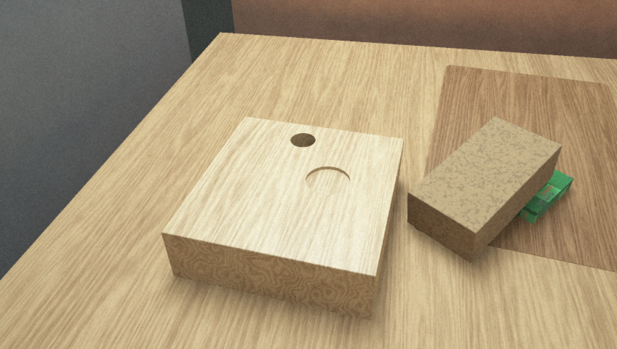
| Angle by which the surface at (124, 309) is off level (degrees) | 0° |
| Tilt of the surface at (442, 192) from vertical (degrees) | 80° |
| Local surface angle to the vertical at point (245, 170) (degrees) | 90° |
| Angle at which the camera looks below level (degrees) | 39° |
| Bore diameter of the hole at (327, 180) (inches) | 1.7 in |
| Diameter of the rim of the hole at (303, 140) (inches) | 1.0 in |
